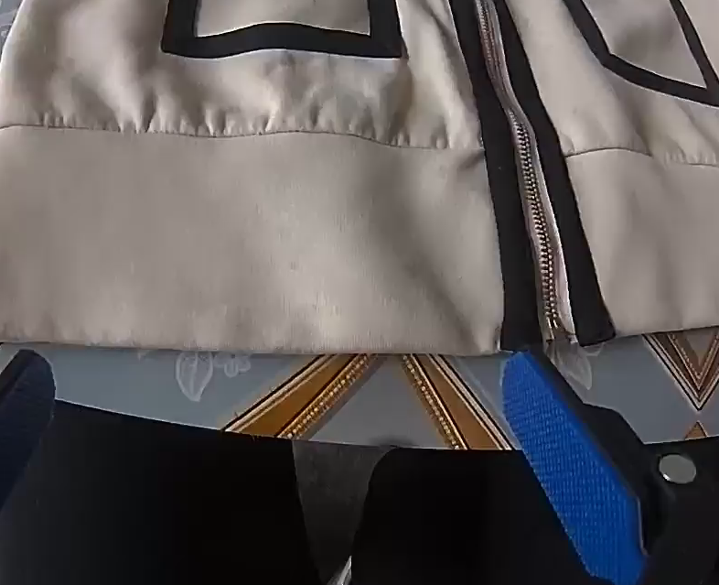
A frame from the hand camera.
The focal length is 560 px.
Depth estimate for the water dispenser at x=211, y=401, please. This image doesn't seem to have a water dispenser in it.
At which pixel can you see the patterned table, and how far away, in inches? x=349, y=406, 8.0 inches
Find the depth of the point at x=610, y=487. It's 3.0 inches away.
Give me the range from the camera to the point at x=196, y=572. I'd say 9.1 inches.
